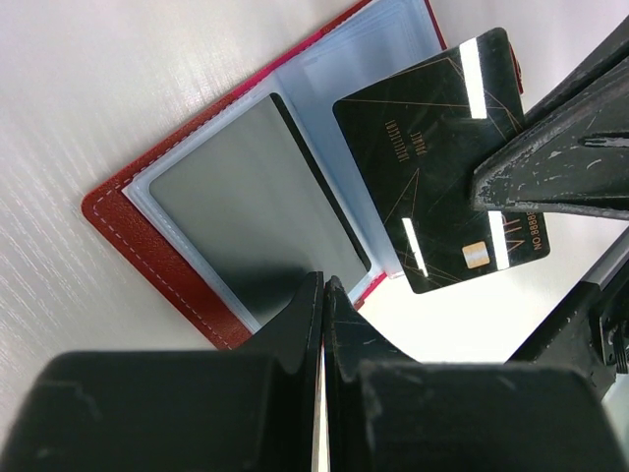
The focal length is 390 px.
The distance between the lens and the spot at (79, 24) is 10.4 cm.
Ranking the spot at (548, 307) and the spot at (305, 247) by depth, the farther comes out as the spot at (548, 307).
Seen from the camera, the spot at (443, 367) lies at a depth of 3.3 cm.
The spot at (497, 258) lies at roughly 14.3 cm from the camera.
Looking through the camera, the spot at (595, 77) is about 11.4 cm away.
Seen from the camera, the spot at (392, 192) lies at a depth of 13.9 cm.
